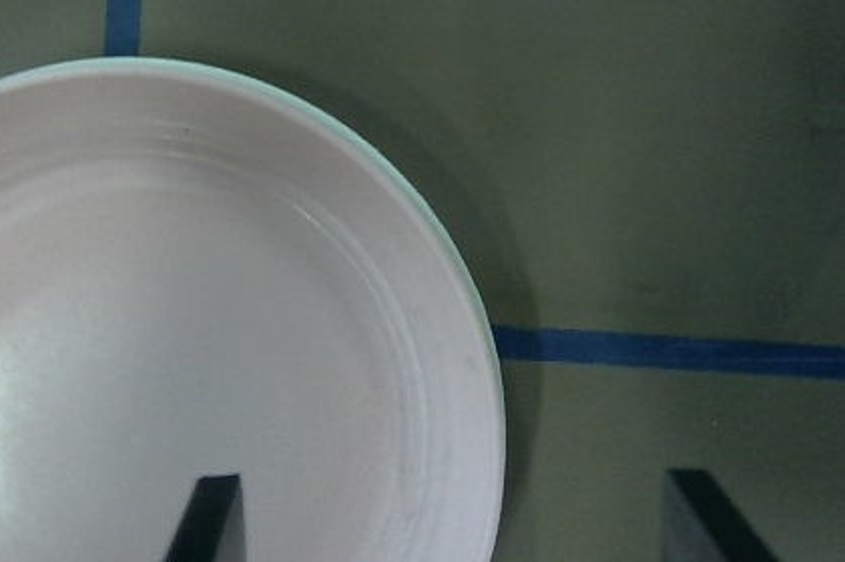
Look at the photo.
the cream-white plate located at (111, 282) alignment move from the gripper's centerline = Left 9.3cm, up 1.3cm.
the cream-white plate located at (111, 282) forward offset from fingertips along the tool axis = 12.5cm.
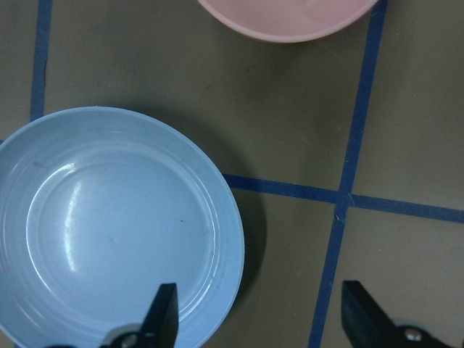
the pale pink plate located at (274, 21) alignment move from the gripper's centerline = Right 1.5cm, up 15.4cm.
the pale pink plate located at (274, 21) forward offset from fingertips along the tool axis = 7.6cm.
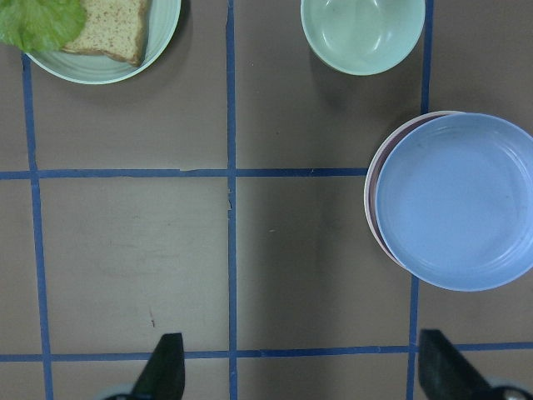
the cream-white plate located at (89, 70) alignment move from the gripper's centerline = Left 22.3cm, up 17.9cm.
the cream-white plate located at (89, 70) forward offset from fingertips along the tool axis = 31.1cm.
